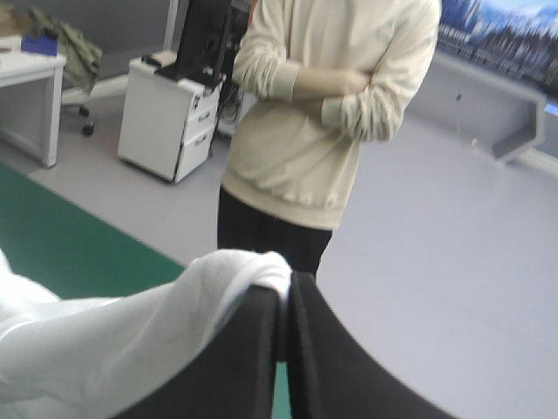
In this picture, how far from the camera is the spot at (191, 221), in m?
Around 2.52 m
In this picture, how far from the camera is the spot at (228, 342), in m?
Around 0.08 m
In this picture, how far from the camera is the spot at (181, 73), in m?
Around 2.33 m
